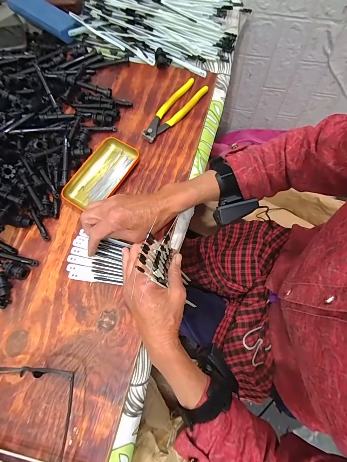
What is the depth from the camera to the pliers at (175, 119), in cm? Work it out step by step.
Edge pixels: (149, 142), (206, 85)
Real size parallel to the image plane ~ 15.7 cm
Size in the image = sqrt((206 - 149)**2 + (142 - 85)**2) = 81 px
Focal length ~ 240 px
Distance = focal length * real size / size in the image = 240 * 15.7 / 81 = 46.5 cm
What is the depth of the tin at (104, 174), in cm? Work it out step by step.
Edge pixels: (127, 144), (74, 206)
Real size parallel to the image plane ~ 14.5 cm
Size in the image = sqrt((127 - 74)**2 + (206 - 144)**2) = 82 px
Distance = focal length * real size / size in the image = 240 * 14.5 / 82 = 42.4 cm
